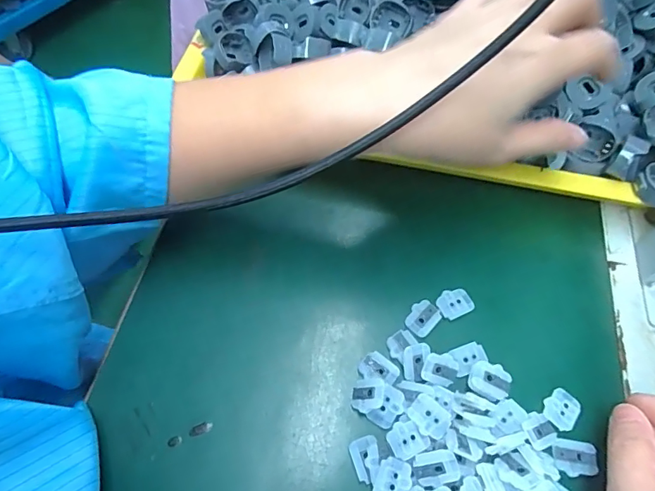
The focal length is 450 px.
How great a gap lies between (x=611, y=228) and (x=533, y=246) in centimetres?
5.4

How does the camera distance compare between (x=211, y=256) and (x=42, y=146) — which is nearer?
(x=42, y=146)

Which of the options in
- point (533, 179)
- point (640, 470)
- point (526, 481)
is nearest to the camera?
point (640, 470)

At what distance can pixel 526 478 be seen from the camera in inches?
8.78

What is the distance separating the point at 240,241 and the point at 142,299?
0.232 ft

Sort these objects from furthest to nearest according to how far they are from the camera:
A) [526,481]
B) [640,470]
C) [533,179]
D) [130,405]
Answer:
[533,179], [130,405], [526,481], [640,470]

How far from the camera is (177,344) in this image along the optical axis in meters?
0.269

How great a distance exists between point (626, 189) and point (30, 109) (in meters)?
0.336

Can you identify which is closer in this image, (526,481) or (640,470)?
(640,470)

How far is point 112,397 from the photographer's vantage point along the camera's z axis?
0.811 ft

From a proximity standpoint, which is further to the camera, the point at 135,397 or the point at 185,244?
the point at 185,244

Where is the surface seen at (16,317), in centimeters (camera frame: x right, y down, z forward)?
(-13.0, 3.0, 18.9)

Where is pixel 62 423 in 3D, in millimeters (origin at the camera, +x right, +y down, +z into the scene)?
(-122, 82, 208)

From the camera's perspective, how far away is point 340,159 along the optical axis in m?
0.203

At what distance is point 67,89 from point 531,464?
0.971 feet

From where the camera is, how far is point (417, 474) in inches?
8.92

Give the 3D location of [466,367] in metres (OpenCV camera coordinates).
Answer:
(0.079, 0.070, 0.259)

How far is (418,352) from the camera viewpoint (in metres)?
0.255

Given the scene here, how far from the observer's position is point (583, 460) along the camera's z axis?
0.237 m

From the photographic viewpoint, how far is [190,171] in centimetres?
22.7

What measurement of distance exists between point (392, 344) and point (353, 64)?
15.5cm

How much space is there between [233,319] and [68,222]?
12.6 cm

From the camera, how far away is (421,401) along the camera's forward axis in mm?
241
